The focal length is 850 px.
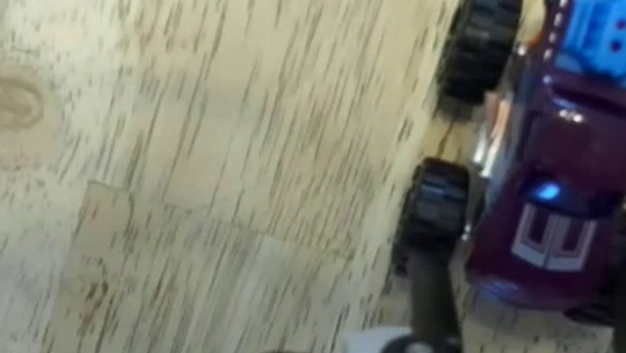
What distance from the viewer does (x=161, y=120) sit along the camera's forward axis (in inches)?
7.82

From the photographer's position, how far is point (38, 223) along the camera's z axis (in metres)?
0.201

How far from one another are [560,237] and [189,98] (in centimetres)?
9.1

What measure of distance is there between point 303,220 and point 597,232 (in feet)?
0.237

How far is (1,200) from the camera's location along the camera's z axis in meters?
0.201

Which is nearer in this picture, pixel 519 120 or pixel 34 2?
pixel 519 120

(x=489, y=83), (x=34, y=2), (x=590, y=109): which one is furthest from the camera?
(x=34, y=2)

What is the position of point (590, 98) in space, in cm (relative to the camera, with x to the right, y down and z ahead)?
(5.0, -1.4, 15.0)

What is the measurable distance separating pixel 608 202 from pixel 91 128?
0.116 m

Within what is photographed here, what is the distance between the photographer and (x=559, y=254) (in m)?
0.154

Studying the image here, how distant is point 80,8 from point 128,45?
0.51 inches

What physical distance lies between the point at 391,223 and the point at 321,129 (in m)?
0.027

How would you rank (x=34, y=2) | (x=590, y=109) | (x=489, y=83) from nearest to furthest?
(x=590, y=109) < (x=489, y=83) < (x=34, y=2)

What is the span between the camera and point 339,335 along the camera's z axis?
20.2cm

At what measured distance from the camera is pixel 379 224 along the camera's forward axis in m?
0.200

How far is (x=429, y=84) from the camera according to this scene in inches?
7.74

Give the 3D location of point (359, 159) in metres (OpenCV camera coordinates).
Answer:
(0.011, -0.004, 0.198)

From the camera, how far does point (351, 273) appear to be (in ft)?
0.658

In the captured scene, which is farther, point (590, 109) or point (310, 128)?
point (310, 128)

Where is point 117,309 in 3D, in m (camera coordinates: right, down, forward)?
(-0.045, 0.031, 0.202)

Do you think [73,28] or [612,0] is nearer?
[612,0]

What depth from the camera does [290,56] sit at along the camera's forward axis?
0.197 m

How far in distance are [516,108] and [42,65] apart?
0.107m
